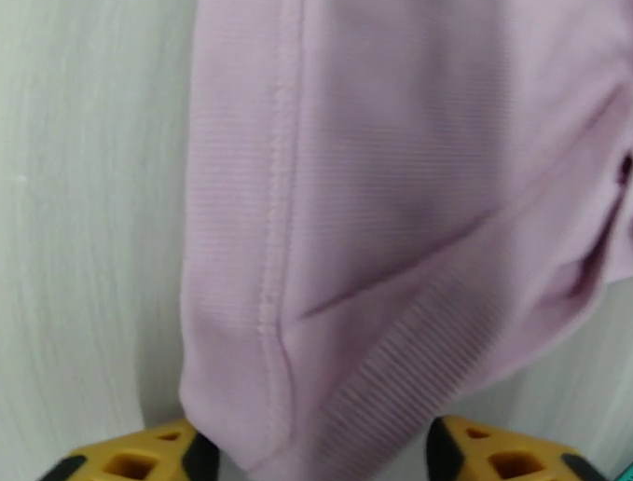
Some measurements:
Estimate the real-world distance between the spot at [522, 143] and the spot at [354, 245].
~6.6 cm
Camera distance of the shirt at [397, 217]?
~9.9 cm
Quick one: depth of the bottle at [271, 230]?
not in view
